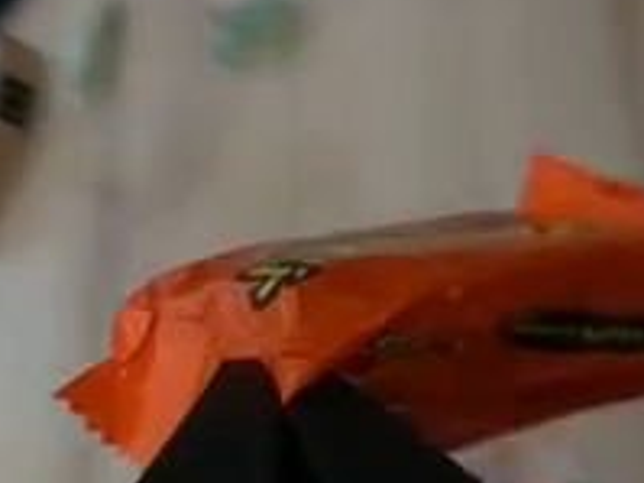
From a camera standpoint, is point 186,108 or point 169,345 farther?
point 186,108

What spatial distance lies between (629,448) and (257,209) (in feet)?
0.60

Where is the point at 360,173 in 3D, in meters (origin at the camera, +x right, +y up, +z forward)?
(0.012, 0.023, 0.355)

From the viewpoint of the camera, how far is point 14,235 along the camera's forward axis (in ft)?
1.90

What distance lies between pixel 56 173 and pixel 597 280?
1.589ft

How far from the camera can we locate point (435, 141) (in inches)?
13.08

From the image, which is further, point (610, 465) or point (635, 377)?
point (610, 465)

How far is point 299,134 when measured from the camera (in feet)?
1.28

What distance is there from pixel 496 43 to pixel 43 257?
29.6cm

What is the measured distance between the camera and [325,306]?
10.1cm

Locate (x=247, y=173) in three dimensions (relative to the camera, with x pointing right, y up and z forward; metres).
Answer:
(-0.030, 0.027, 0.409)

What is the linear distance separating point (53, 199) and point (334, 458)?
490 millimetres

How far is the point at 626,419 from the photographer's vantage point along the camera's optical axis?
0.25m

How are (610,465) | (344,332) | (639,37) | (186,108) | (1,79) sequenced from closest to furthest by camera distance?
1. (344,332)
2. (610,465)
3. (639,37)
4. (186,108)
5. (1,79)

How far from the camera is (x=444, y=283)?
10.3 cm

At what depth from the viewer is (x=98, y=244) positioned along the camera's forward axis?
0.49 meters

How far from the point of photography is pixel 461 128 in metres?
0.33

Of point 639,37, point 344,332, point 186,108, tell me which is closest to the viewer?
point 344,332

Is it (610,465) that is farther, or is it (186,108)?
(186,108)

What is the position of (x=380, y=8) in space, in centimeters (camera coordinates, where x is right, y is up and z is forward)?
(1.9, 8.3, 37.9)

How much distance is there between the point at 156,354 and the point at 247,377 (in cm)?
2.0

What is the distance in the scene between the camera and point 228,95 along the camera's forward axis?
1.446 ft

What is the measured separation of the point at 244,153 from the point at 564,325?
0.32 metres
